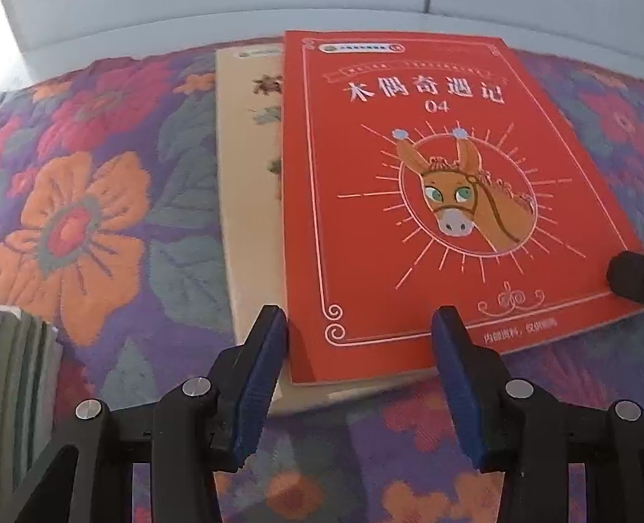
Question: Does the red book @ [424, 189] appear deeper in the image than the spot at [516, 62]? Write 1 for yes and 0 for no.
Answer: 0

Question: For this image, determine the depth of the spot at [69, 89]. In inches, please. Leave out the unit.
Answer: 9.1

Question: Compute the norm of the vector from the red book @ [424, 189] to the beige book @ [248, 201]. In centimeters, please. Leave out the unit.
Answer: 7.6

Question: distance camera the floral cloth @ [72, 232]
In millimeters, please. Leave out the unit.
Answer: 162

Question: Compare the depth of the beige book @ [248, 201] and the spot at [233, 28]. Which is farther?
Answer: spot at [233, 28]

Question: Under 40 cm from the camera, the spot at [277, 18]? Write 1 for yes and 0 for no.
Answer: 1

